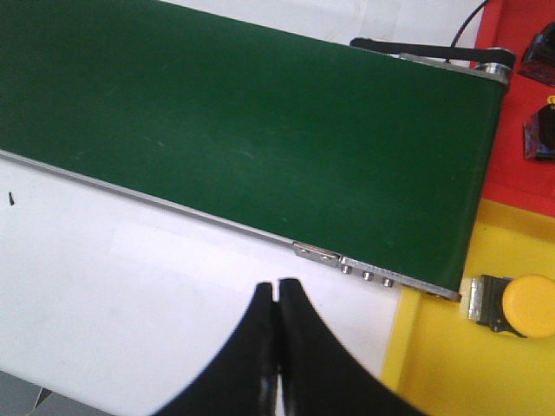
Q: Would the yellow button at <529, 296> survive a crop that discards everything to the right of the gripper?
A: No.
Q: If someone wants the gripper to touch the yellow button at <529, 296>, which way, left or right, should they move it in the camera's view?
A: Right.
